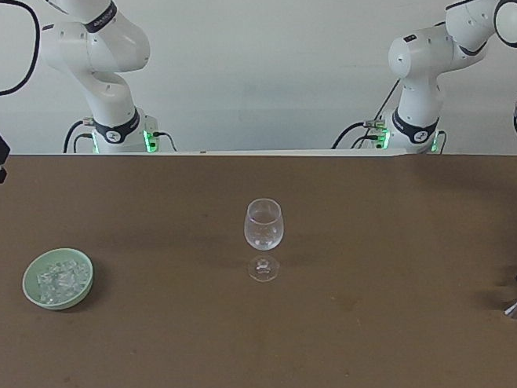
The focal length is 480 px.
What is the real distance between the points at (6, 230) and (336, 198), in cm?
76.5
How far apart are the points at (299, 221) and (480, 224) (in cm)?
42.4
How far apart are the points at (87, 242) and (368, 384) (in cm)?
67.2
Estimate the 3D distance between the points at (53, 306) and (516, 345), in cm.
91.0
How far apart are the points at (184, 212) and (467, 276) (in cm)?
65.0
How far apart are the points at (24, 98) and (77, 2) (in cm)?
97.8
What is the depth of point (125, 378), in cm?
89.9
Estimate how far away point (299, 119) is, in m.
1.95
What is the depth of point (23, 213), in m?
1.12
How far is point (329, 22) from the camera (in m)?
1.61
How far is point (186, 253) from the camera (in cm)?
106.6
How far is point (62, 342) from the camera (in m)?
0.94
